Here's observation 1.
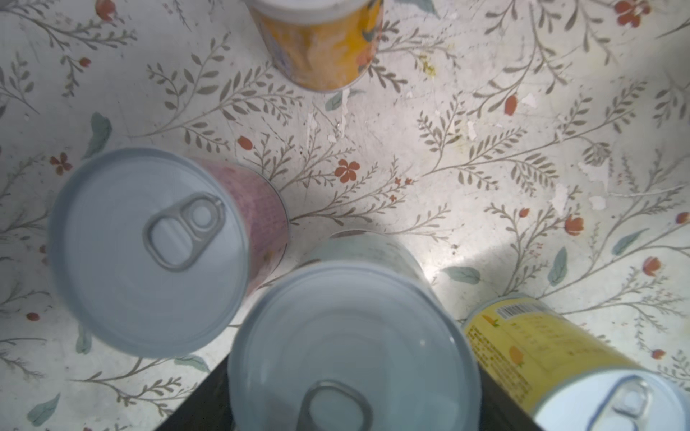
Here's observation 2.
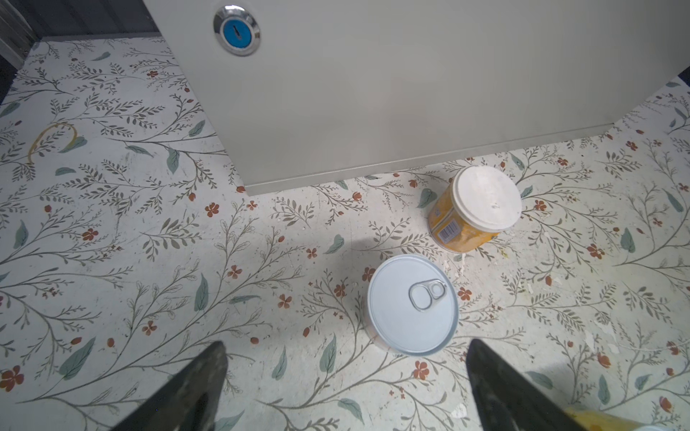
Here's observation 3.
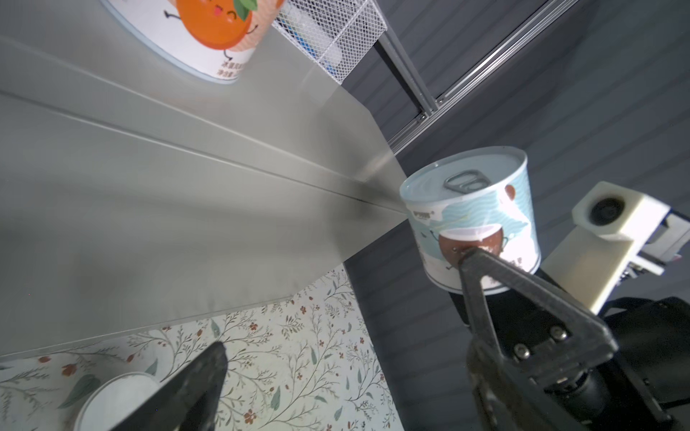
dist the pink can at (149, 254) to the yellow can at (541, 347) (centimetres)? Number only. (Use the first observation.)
17.2
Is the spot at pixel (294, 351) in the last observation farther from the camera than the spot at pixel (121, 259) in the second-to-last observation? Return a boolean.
True
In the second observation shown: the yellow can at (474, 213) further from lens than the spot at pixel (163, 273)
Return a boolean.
False
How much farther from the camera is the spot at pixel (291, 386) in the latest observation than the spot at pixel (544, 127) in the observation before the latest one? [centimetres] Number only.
12.2
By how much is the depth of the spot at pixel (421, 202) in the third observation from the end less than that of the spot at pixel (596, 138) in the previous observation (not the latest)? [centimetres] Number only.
22.4
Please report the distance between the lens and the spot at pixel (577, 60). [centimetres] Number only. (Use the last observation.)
53.0
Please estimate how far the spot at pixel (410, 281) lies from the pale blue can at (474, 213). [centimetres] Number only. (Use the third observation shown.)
60.5
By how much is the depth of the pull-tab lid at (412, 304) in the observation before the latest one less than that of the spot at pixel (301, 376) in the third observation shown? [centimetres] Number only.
27.0
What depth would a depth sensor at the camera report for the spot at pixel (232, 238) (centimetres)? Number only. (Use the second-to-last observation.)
27.4
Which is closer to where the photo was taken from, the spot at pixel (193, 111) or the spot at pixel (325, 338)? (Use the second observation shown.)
spot at pixel (325, 338)
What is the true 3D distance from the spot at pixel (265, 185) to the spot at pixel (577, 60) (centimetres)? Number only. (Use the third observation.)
73.1
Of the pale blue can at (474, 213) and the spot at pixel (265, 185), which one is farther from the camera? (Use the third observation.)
spot at pixel (265, 185)
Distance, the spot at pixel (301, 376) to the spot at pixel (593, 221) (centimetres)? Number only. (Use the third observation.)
48.8
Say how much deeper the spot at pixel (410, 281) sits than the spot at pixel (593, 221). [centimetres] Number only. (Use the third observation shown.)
52.8
